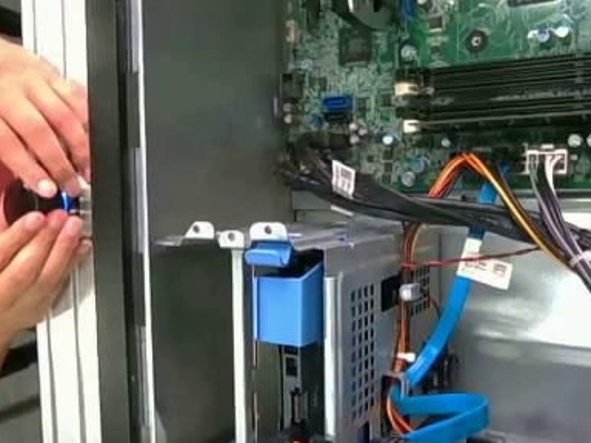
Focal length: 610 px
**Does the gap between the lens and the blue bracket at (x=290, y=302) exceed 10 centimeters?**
Yep

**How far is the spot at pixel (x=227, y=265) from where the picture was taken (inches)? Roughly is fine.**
Approximately 14 inches.

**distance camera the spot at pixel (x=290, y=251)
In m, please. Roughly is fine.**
It's 0.24 meters away.

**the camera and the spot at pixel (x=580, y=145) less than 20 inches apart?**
Yep

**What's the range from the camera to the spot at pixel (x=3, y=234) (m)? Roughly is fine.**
0.47 meters from the camera.

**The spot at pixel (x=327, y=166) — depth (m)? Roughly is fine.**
0.32 meters from the camera.

